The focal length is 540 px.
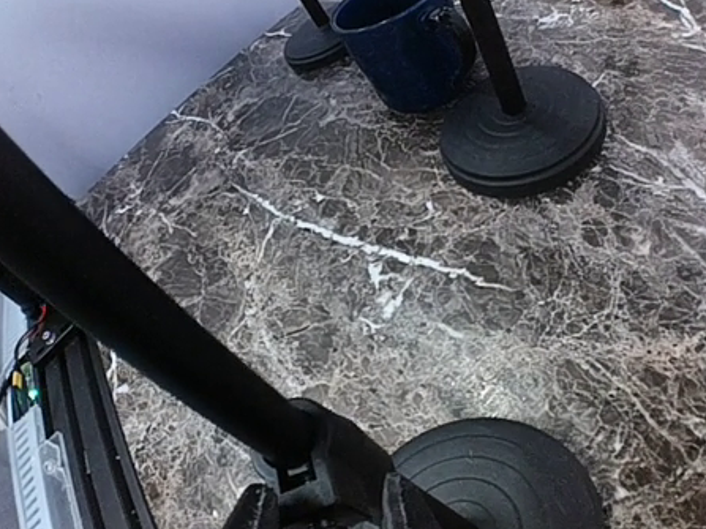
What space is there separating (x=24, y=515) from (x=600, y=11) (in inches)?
23.75

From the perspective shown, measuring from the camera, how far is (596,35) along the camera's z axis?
0.36 m

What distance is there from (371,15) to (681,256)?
292 millimetres

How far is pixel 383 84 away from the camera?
38.5cm

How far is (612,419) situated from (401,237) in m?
0.17

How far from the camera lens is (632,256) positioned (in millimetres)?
249

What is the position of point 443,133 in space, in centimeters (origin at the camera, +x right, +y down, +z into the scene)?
(6.0, -8.6, 34.8)

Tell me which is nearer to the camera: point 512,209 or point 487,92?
point 512,209

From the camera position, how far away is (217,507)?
10.85 inches

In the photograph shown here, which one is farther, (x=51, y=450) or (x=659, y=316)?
(x=51, y=450)

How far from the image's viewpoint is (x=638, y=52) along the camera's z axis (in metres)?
0.33

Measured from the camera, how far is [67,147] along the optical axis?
635mm

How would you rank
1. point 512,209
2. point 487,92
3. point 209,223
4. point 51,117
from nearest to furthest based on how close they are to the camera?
1. point 512,209
2. point 487,92
3. point 209,223
4. point 51,117

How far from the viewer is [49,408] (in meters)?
0.40

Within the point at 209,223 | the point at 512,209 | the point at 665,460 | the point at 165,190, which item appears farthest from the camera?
the point at 165,190

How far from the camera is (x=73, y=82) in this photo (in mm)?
602

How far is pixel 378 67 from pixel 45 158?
49.4cm

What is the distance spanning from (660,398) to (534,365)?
0.06 metres

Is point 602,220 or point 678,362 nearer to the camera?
point 678,362

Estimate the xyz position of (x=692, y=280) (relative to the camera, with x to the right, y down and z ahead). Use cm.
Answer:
(16.3, 1.0, 22.6)

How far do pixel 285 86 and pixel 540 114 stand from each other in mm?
310

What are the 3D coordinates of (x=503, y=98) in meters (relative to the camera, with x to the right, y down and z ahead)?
(0.093, -0.100, 0.312)

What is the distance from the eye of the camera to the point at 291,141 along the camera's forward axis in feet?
1.52
